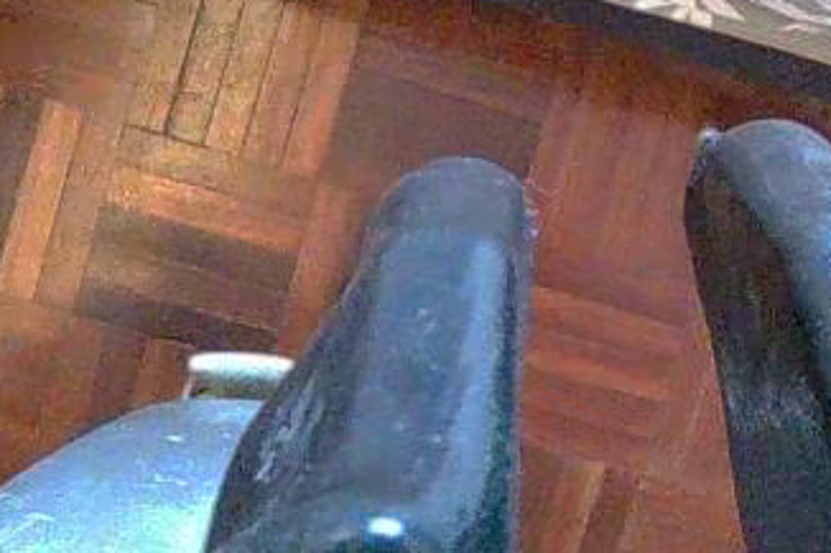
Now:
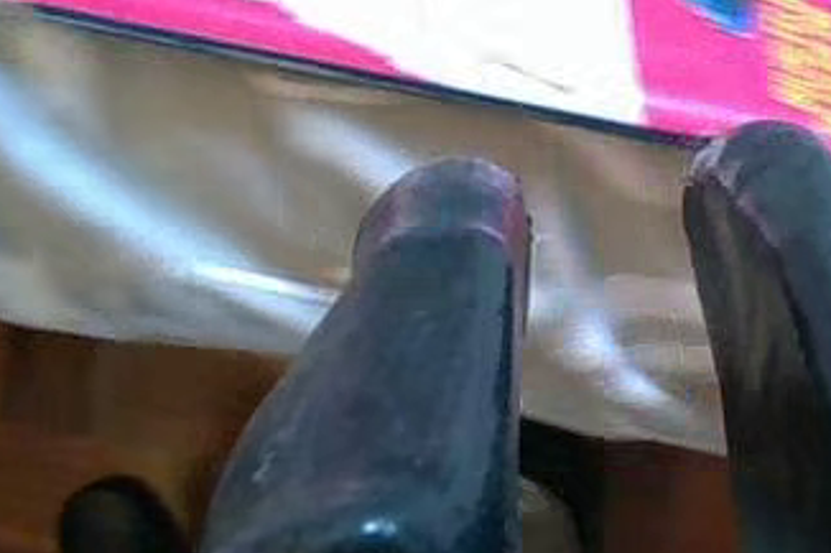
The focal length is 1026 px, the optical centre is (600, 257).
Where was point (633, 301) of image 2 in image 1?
out of view
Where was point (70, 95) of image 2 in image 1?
out of view
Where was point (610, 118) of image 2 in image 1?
out of view
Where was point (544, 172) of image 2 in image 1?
out of view
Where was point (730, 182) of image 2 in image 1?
on the gripper
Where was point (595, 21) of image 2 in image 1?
out of view
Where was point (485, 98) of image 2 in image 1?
out of view
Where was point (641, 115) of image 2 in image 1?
out of view
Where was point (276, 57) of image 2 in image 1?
out of view
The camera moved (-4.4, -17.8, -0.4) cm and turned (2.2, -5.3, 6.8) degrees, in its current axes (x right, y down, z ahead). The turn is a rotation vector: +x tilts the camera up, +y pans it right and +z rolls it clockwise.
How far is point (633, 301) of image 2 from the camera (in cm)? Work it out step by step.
Match in image 1: out of view, so can't triangulate
Depth by eye ≈ 27.7 cm
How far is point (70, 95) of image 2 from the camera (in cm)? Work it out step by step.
Match in image 1: out of view, so can't triangulate
Depth by eye ≈ 25.5 cm
